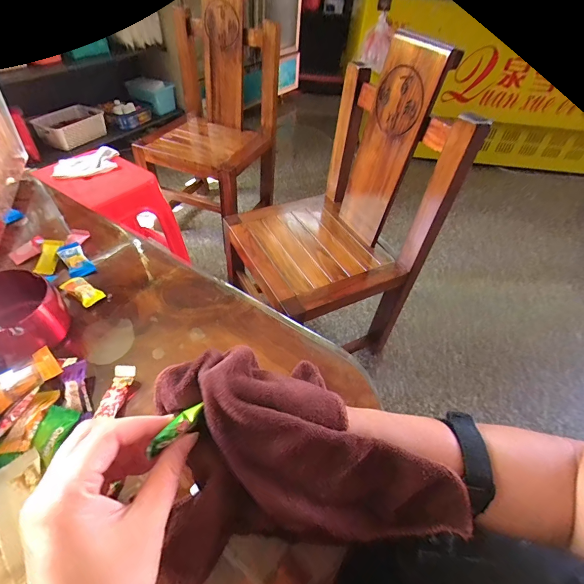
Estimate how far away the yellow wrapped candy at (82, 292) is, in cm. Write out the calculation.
Endpoints: (59, 286), (106, 297)
Real size ≈ 5.4 cm
Apparent size = √((106 − 59)² + (297 − 286)²) = 48 px
Focal length ≈ 340 px
Depth = focal length × real size ÷ apparent size = 340 × 5.4 ÷ 48 = 38.3 cm
